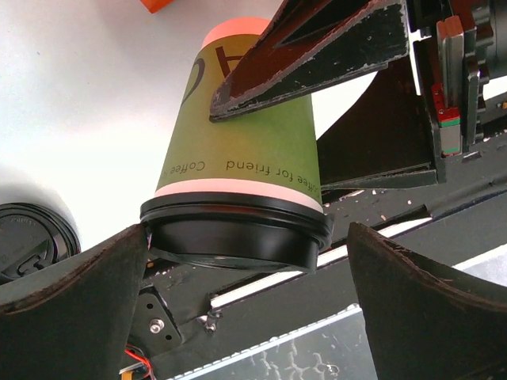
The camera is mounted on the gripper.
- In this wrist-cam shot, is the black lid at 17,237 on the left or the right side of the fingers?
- left
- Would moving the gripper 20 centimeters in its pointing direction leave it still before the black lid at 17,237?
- nope
